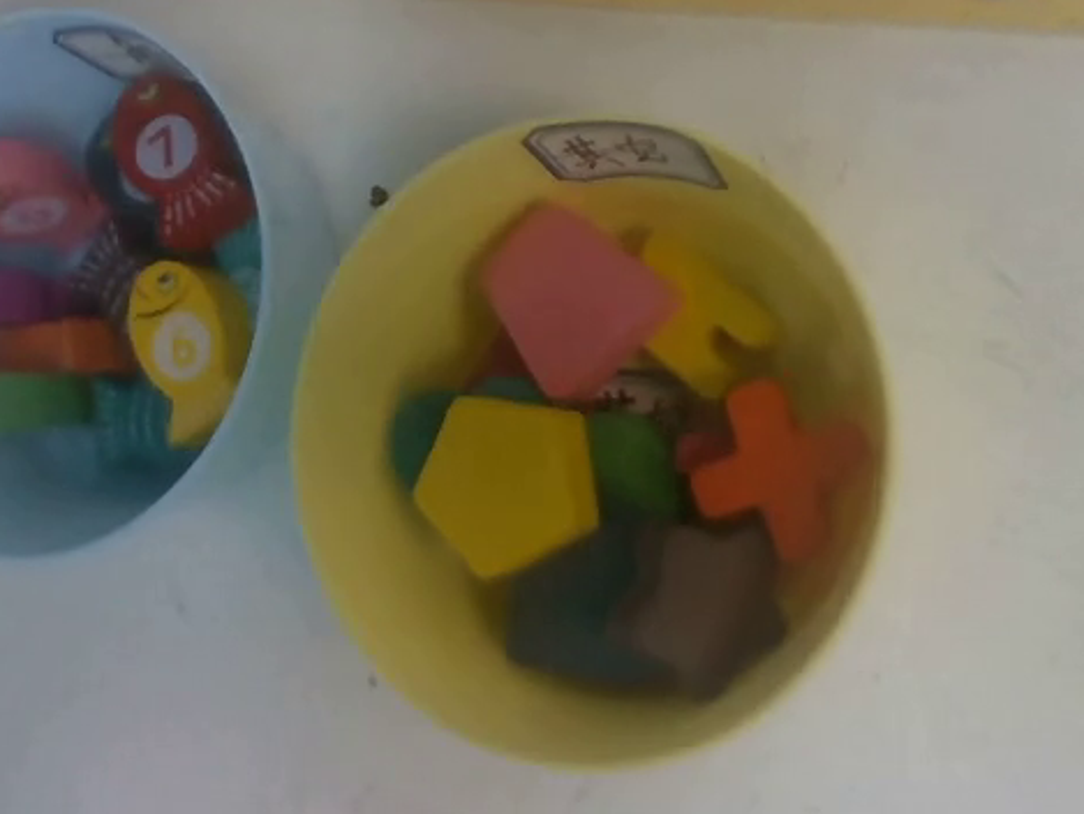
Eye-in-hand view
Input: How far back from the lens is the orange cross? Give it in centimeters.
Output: 27.0 centimetres
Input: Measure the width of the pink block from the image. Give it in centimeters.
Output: 3.7 centimetres
